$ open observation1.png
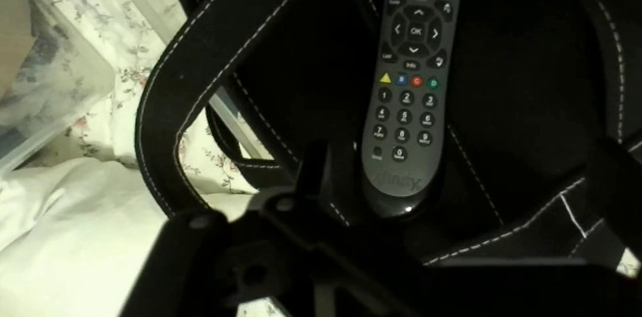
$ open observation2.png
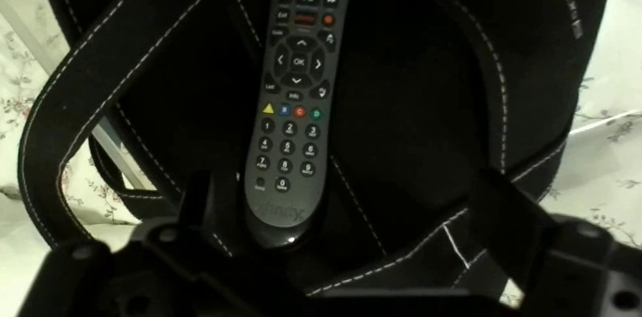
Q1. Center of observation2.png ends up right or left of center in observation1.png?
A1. right

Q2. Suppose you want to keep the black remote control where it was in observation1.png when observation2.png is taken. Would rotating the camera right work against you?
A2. yes

